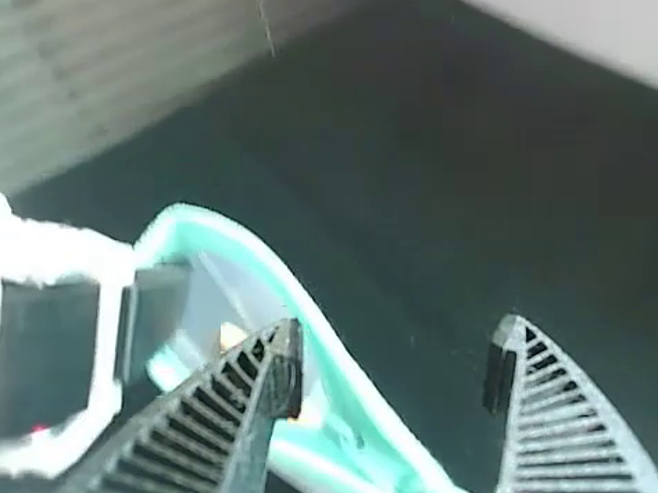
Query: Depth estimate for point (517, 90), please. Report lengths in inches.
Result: 23.9
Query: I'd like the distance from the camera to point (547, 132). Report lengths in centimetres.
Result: 55.5
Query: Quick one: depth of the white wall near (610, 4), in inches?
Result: 22.0
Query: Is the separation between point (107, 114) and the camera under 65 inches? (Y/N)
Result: Y
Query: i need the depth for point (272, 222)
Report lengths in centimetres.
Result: 53.9
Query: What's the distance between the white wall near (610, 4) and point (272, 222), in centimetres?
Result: 36.3
